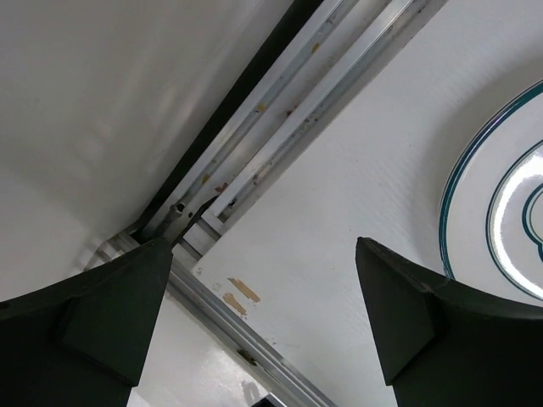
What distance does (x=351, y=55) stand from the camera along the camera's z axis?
0.707ft

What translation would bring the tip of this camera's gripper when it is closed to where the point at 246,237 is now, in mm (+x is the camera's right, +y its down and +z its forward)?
(-16, 7, 114)

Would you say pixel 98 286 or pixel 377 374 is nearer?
pixel 98 286

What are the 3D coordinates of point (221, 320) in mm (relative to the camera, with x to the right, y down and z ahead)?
(-48, 104, 307)

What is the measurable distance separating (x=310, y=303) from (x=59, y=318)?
0.712 feet

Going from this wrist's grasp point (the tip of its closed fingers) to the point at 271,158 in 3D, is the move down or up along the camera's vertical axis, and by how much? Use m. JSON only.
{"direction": "up", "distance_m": 0.054}

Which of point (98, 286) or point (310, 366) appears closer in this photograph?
point (98, 286)

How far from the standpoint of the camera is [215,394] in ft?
1.07

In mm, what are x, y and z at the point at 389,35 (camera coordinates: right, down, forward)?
(71, -107, 204)

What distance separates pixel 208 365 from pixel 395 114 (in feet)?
0.90

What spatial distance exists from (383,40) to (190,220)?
0.20 m

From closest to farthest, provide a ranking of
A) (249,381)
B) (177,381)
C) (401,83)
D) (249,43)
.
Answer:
(401,83) < (249,43) < (249,381) < (177,381)

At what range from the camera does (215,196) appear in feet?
0.94

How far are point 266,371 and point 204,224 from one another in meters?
0.15

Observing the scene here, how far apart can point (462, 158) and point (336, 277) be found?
12.2cm

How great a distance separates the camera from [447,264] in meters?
0.21

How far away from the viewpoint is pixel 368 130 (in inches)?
8.43

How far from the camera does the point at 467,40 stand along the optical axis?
0.609ft

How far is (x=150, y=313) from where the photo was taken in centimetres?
12.4

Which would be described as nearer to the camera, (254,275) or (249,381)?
(254,275)

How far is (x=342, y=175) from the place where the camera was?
22.8cm

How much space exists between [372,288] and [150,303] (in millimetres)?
83

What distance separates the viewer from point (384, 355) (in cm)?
11.0

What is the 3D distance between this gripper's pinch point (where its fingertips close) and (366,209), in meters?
0.11

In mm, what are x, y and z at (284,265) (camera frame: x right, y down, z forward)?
(8, 46, 263)

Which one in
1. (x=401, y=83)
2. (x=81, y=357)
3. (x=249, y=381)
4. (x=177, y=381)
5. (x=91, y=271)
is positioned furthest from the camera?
(x=177, y=381)

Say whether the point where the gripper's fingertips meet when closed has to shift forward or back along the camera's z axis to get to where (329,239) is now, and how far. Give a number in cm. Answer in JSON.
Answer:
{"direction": "forward", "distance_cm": 9.6}
